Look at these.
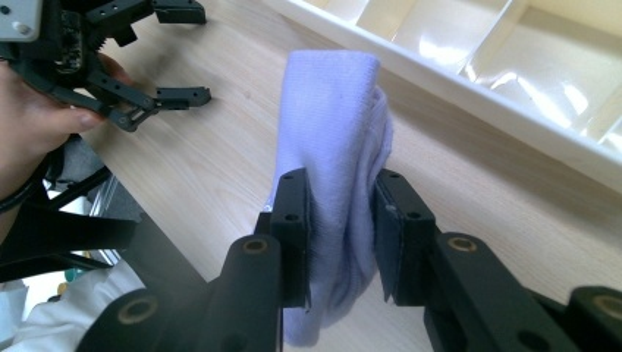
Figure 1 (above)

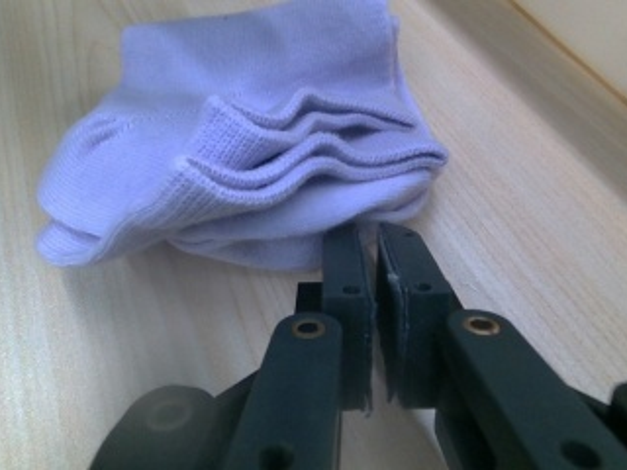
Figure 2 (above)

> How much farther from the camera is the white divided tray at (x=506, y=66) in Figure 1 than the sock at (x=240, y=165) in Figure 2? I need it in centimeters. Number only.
8.7
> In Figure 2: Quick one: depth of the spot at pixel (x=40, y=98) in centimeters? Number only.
15.6
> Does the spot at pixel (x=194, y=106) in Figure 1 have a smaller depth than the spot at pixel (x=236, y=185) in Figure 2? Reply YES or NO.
NO
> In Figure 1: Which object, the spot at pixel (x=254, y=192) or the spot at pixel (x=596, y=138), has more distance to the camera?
spot at pixel (x=254, y=192)
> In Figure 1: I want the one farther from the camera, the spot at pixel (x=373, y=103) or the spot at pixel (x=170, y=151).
spot at pixel (x=170, y=151)
